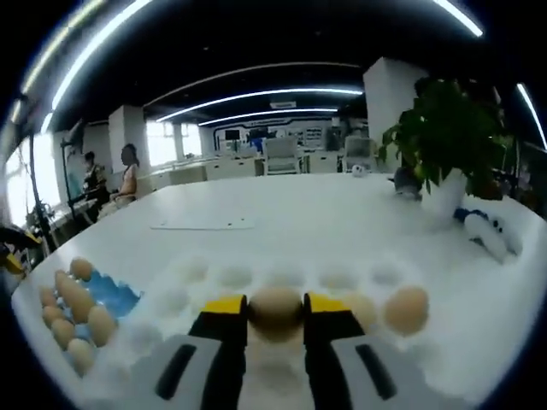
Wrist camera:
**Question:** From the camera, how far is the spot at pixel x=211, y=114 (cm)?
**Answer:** About 530.3 cm.

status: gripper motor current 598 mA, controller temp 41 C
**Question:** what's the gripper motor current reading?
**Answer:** 598 mA

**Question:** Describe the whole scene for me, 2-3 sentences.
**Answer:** A gripper with black and yellow fingers is holding a brown egg over a white moulded tray on a white table. More eggs sit in a blue tray on the left, and a leafy plant in a white pot stands on the right. Behind the table is an office-like room with chairs, desks, windows and curved strip lights on a dark ceiling.

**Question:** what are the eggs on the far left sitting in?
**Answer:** A blue tray

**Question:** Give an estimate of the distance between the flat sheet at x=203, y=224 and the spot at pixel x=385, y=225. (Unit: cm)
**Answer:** I get 39.5 cm.

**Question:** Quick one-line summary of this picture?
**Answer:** A wrist-camera view of a gripper handling an egg above a tray on a white table in a bright office or lab space.

